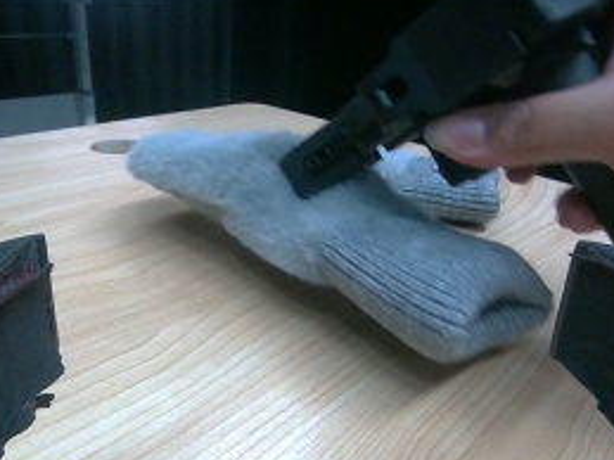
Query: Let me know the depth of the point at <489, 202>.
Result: 0.339 m
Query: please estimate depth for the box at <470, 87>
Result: No box in view, so I can't say.
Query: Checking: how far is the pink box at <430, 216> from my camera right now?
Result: I'd need a view that shows the pink box, and this one doesn't.
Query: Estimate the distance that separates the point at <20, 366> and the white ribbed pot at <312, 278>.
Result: I can't find the white ribbed pot in this picture.
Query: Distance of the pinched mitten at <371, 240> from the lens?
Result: 0.209 m
